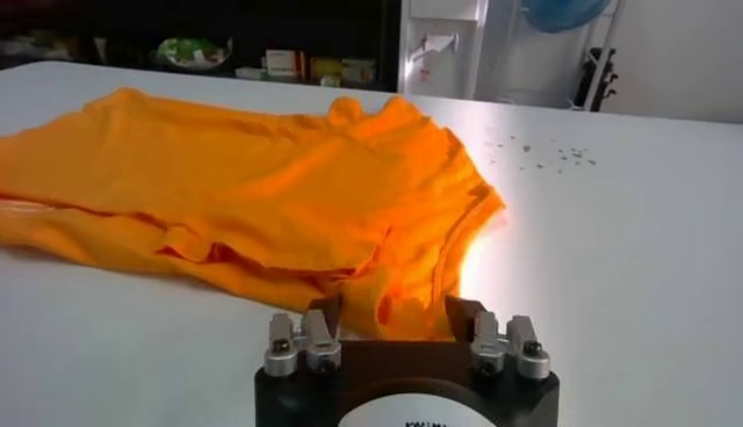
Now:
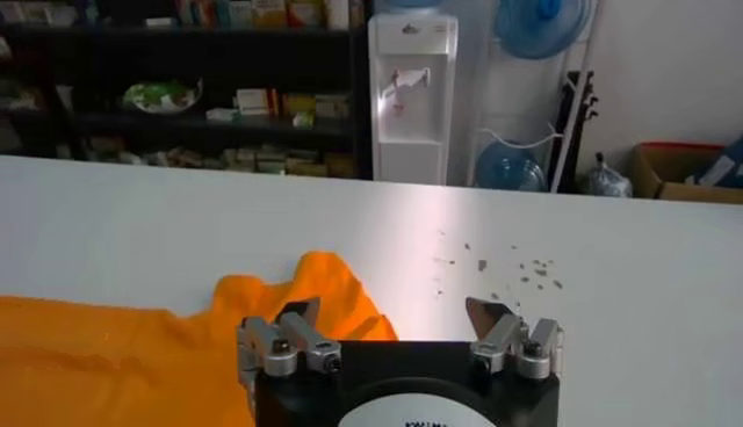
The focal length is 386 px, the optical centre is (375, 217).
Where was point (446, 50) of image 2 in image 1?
[476, 16]
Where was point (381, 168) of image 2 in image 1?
hidden
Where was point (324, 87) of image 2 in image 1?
[351, 53]
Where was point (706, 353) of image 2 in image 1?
[714, 204]
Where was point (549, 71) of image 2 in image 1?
[572, 50]
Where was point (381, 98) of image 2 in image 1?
[409, 61]
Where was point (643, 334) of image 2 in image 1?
[663, 193]
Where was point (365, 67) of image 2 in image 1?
[394, 32]
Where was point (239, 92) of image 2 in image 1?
[268, 52]
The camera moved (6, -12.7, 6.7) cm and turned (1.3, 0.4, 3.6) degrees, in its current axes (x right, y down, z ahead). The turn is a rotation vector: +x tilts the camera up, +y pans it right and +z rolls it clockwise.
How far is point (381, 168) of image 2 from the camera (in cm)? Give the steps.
Same point in image 1: hidden, so can't triangulate
Depth: about 152.4 cm
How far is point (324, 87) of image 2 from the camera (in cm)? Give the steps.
Same point in image 1: (351, 53)
Lens distortion: small
Corrected for the turn = (351, 53) rotated by (-1.3, -0.4, -3.6) degrees = (339, 65)
Disparity in y = 65 - 87 = -22 px
Pixels from centre = 65 - 217 = -152 px
Depth = (focal length * move down - pixels from centre * move ahead) / disparity = (386 * (-12.7) - (-152) * 6.7) / (-22) = (-4902.2 - (-1018.4)) / (-22) = -3883.8 / (-22) = 176.5 cm
